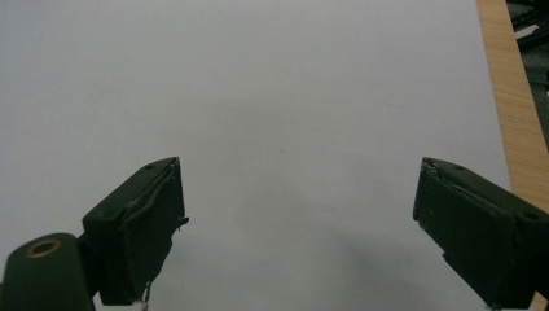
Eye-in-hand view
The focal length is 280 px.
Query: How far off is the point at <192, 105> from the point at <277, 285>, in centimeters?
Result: It's about 11.2 cm.
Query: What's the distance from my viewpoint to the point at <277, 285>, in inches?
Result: I'd estimate 4.6 in.
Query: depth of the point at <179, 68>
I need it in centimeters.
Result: That's 18.8 cm.
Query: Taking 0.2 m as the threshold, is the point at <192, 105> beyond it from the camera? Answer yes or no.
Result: no
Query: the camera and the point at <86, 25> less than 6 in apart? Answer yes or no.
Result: no
